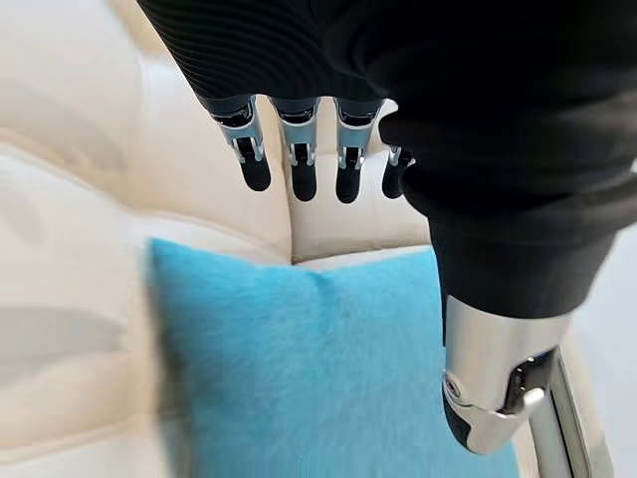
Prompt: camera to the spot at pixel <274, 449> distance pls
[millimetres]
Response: About 248mm

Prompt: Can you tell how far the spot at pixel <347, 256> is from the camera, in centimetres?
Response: About 58.8cm

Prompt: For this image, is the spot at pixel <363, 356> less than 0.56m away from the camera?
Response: Yes

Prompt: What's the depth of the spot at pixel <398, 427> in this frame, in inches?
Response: About 10.9in

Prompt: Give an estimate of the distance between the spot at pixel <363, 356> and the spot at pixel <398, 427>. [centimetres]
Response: About 6.7cm

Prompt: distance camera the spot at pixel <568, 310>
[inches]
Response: About 2.6in

